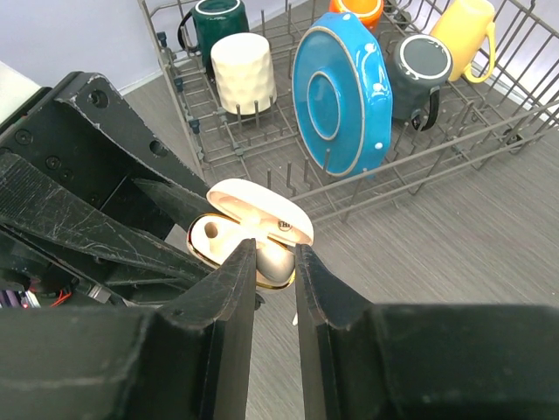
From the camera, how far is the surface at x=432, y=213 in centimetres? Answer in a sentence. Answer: It's about 49 centimetres away.
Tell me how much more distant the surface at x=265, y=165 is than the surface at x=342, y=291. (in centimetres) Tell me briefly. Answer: Looks like 43 centimetres.
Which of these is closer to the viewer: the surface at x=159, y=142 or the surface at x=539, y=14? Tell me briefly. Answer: Going with the surface at x=159, y=142.
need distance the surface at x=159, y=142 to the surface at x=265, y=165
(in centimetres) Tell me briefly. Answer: About 36 centimetres, straight-line.
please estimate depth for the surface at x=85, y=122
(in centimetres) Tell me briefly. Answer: About 15 centimetres from the camera.
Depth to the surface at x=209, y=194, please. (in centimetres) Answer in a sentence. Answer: Its depth is about 16 centimetres.
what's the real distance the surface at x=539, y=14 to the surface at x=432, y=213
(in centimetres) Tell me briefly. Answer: Looks like 36 centimetres.
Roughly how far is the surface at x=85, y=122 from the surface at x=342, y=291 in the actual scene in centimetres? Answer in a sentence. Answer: It comes to 14 centimetres.
